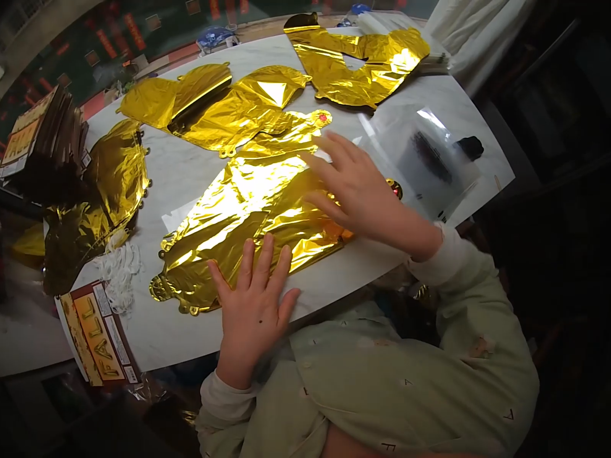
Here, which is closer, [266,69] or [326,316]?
[266,69]

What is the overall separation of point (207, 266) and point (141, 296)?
0.14 m

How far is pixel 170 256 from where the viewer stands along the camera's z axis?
1.068 ft

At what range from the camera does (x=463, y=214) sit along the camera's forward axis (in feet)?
1.34

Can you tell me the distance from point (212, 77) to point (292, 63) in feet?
0.59

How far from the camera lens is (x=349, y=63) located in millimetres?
443

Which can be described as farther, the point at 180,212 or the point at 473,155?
the point at 473,155

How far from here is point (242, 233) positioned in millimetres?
351

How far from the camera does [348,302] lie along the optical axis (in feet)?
1.75

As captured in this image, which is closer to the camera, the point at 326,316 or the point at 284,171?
the point at 284,171

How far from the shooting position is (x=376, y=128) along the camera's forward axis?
415mm

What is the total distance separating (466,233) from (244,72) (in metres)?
0.97

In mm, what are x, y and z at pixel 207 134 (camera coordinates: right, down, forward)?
(-178, -171, 375)

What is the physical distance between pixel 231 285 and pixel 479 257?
0.38 meters

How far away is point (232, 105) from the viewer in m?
0.39

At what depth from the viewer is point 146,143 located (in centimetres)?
35.9

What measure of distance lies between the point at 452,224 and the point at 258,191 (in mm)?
368

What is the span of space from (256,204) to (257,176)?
48 mm

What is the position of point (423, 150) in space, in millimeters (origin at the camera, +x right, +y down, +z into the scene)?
(245, -160, 422)

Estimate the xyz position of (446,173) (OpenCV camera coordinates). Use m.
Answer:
(0.298, -0.114, 0.421)

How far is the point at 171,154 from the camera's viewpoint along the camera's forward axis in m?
0.36

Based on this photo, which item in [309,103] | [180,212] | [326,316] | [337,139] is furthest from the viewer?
[326,316]

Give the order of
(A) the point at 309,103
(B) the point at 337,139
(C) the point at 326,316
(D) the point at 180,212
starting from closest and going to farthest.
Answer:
(B) the point at 337,139 → (D) the point at 180,212 → (A) the point at 309,103 → (C) the point at 326,316
